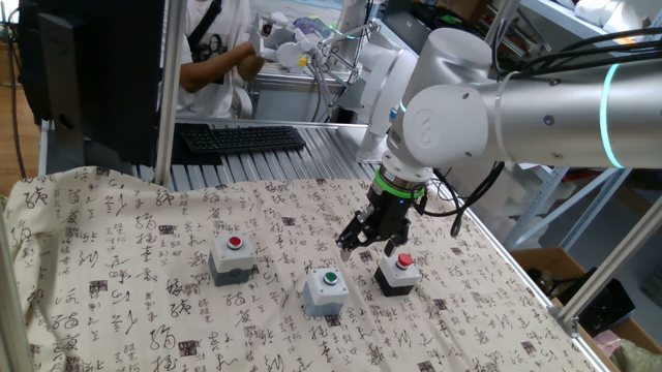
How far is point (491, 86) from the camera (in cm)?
50.3
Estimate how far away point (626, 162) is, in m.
0.42
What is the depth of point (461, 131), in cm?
51.5
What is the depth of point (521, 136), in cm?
46.5
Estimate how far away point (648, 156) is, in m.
0.39
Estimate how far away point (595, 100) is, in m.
0.41
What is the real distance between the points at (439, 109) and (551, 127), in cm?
13.0
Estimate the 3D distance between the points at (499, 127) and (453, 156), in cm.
6.8
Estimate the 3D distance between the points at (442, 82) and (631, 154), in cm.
28.4
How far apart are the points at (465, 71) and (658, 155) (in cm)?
26.9
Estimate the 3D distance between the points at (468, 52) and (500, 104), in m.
0.17
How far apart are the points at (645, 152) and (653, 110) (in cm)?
3.8
